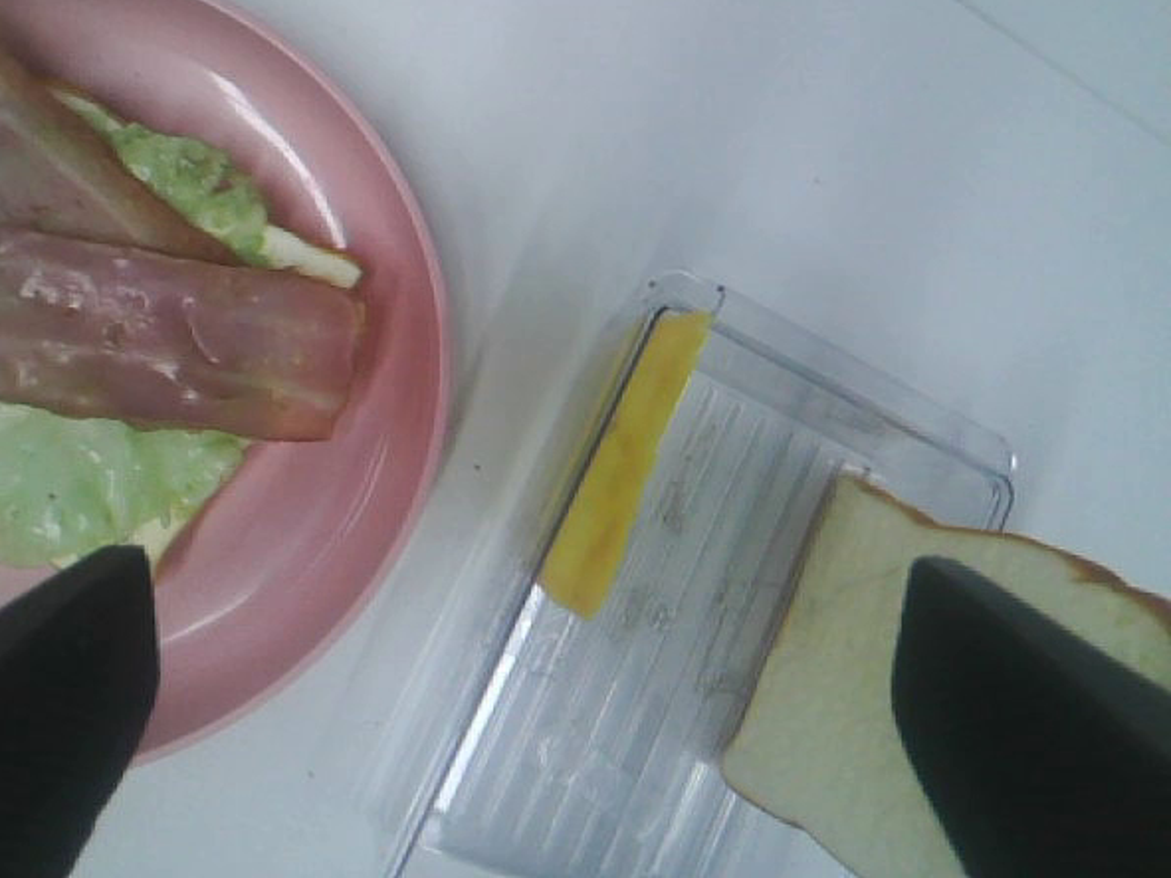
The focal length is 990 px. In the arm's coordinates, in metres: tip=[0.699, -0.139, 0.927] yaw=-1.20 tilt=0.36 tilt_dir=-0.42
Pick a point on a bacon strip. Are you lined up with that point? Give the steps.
Bacon strip: pixel (64, 324)
Spot straight below the gripper: (367, 408)
Error right in the image ≈ -0.075 m
Error up in the image ≈ 0.026 m
Image right, in the arm's axes = (cos(yaw), sin(yaw)) = (cos(-1.20), sin(-1.20)) = (0.362, -0.932)
Image up, in the arm's axes = (-sin(yaw), cos(yaw)) = (0.932, 0.362)
Move = error right * image right + error up * image up = -0.075 * (0.362, -0.932) + 0.026 * (0.932, 0.362) = (-0.003, 0.079) m
Goal = tip + move = (0.699, -0.139) + (-0.003, 0.079) = (0.696, -0.060) m
Length of the move = sqrt((-0.003)^2 + 0.079^2) = 0.079 m
Lined up (within 0.02 m)? 0.079 >= 0.02, so no
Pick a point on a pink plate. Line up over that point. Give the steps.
Pink plate: pixel (292, 546)
Spot straight below the gripper: (367, 408)
Error right in the image ≈ -0.021 m
Error up in the image ≈ -0.039 m
Image right, in the arm's axes = (cos(yaw), sin(yaw)) = (cos(-1.20), sin(-1.20)) = (0.362, -0.932)
Image up, in the arm's axes = (-sin(yaw), cos(yaw)) = (0.932, 0.362)
Move = error right * image right + error up * image up = -0.021 * (0.362, -0.932) + (-0.039) * (0.932, 0.362) = (-0.044, 0.005) m
Goal = tip + move = (0.699, -0.139) + (-0.044, 0.005) = (0.655, -0.134) m
Length of the move = sqrt((-0.044)^2 + 0.005^2) = 0.044 m
Lined up already (within 0.02 m)? 0.044 >= 0.02, so no
